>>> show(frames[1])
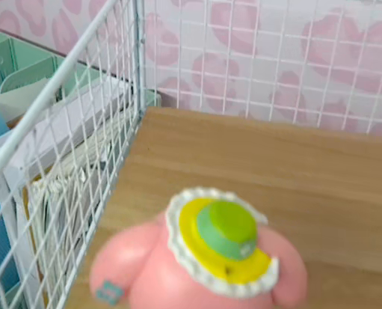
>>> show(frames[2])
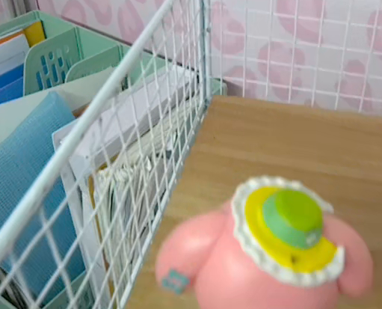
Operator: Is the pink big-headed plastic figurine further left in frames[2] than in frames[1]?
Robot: No
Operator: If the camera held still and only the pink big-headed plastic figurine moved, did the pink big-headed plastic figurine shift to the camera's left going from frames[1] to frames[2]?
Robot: No
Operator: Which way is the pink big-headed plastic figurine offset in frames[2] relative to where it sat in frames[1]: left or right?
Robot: Right
